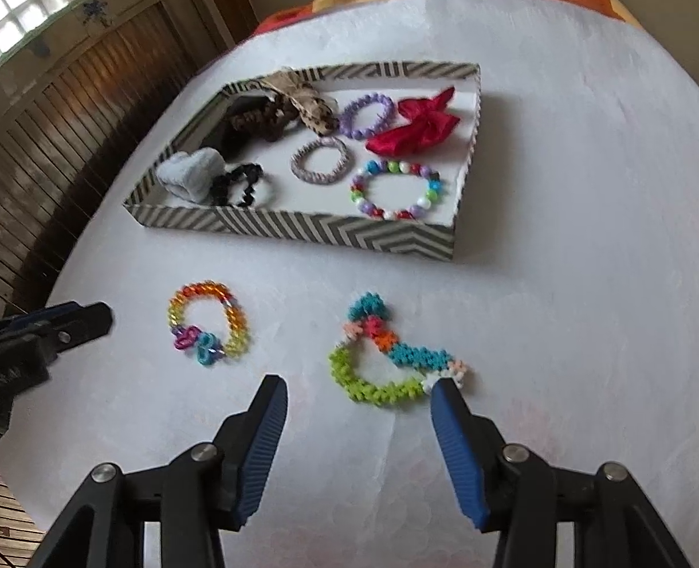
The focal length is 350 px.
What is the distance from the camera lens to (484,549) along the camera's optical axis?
0.13 m

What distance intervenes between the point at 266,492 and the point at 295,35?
554mm

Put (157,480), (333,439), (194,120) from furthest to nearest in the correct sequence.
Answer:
1. (194,120)
2. (333,439)
3. (157,480)

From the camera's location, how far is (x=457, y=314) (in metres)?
0.20

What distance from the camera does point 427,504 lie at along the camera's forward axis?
0.505 feet

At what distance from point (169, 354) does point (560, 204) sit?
0.32 metres

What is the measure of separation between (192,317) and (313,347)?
0.354 ft

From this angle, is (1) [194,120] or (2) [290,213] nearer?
(2) [290,213]

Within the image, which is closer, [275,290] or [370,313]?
[370,313]

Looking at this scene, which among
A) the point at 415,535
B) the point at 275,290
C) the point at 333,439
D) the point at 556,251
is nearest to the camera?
the point at 415,535

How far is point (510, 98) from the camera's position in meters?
0.30

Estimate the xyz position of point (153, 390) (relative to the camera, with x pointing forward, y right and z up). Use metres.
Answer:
(0.229, -0.150, -0.080)

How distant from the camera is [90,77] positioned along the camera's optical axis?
0.41 m

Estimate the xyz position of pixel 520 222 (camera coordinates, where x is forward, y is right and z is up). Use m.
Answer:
(0.227, 0.121, 0.044)

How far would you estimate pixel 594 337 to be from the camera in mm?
174

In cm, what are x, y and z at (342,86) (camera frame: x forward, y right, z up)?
(36.8, -0.9, 23.3)

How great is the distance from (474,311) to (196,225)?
0.24m

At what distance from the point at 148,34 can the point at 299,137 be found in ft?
1.74

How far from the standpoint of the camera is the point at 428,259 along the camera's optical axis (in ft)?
0.75

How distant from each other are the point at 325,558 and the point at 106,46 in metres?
0.77

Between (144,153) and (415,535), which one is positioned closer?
(415,535)

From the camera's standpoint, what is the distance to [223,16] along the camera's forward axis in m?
0.63

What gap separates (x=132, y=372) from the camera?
0.24 metres
